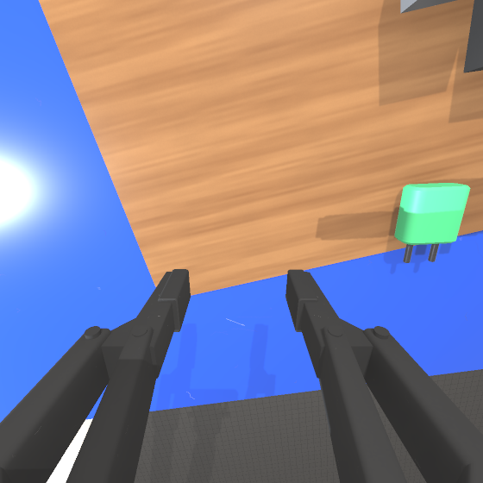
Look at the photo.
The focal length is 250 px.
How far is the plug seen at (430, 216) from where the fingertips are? 13.9 cm
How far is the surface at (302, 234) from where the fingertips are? 8.3 cm
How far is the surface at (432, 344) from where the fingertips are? 22.0 cm
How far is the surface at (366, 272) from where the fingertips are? 13.0 cm
